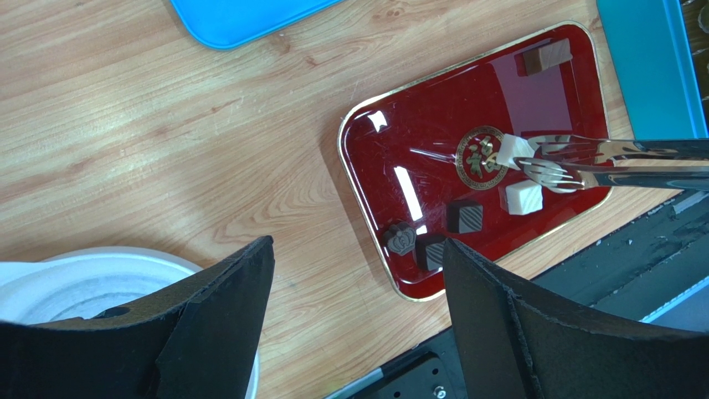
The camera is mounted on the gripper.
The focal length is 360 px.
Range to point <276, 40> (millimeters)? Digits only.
250
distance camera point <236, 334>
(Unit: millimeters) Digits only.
104
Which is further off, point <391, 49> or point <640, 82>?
point <640, 82>
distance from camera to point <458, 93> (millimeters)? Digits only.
293
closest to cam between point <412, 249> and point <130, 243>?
point <130, 243>
